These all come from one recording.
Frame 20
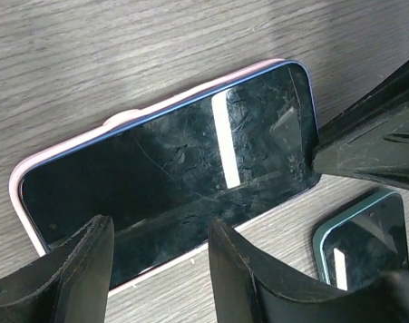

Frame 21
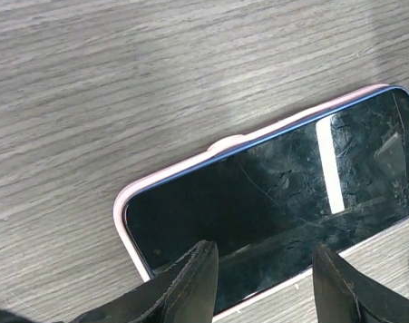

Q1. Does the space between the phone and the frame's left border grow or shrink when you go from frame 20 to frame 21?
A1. grow

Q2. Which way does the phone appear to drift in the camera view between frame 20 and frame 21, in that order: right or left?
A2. right

